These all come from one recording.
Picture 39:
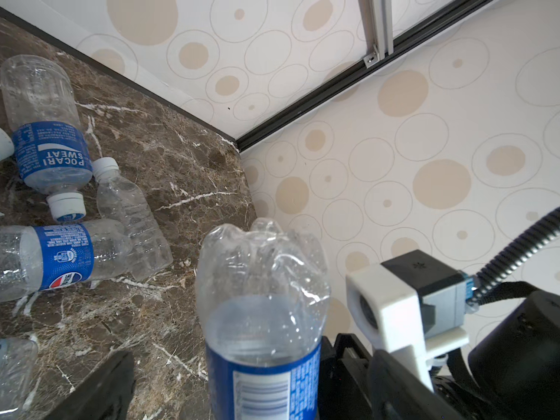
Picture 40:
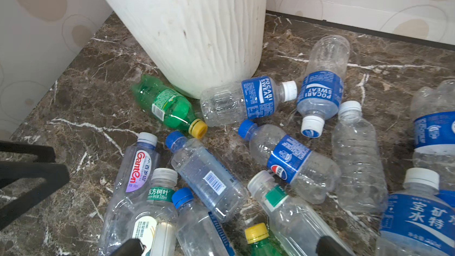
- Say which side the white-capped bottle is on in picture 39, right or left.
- left
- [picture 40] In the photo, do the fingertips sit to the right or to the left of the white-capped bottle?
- left
